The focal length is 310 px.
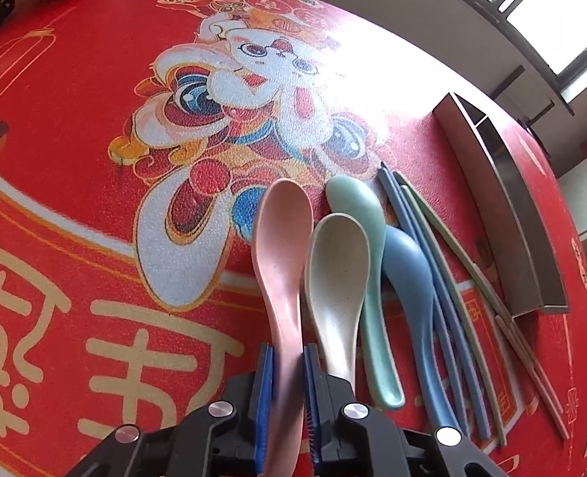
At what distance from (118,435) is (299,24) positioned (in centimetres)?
43.7

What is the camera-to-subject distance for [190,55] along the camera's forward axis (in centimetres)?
22.1

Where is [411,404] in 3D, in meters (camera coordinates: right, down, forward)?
(0.069, 0.094, 0.148)

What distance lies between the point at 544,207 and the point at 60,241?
0.632 meters

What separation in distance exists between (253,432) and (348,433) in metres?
0.025

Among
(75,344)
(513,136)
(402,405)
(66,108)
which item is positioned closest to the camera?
(75,344)

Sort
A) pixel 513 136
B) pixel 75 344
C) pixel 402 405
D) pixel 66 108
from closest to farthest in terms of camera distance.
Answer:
1. pixel 75 344
2. pixel 402 405
3. pixel 66 108
4. pixel 513 136

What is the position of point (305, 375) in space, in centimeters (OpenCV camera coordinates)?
(0.4, 4.7, 9.8)

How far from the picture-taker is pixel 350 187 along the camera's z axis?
184 millimetres

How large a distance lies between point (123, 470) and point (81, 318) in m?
0.090

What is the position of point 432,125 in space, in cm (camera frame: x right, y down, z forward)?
(16.3, -13.7, 31.8)

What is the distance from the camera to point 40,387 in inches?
3.41

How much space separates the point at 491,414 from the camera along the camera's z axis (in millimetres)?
166

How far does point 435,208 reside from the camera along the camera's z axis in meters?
0.239

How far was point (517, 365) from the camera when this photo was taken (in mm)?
200

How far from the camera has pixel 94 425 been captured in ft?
0.295

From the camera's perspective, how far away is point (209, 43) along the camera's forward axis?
0.239 meters

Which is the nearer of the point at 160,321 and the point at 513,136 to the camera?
the point at 160,321

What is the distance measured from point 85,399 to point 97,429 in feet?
0.046

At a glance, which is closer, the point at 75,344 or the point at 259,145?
the point at 75,344

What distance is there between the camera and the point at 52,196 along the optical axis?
0.418ft

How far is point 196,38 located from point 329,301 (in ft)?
0.872

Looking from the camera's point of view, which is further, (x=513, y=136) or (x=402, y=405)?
(x=513, y=136)
